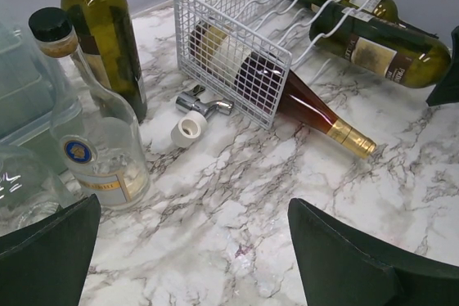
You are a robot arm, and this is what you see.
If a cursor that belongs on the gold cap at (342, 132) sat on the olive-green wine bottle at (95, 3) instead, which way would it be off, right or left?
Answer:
left
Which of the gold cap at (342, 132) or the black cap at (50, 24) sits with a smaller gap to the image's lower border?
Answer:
the gold cap
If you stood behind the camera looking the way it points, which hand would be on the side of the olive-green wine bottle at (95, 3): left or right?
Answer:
left
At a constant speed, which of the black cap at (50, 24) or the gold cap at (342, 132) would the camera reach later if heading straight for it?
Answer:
the gold cap
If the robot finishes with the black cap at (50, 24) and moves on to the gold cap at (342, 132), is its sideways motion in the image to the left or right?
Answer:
right
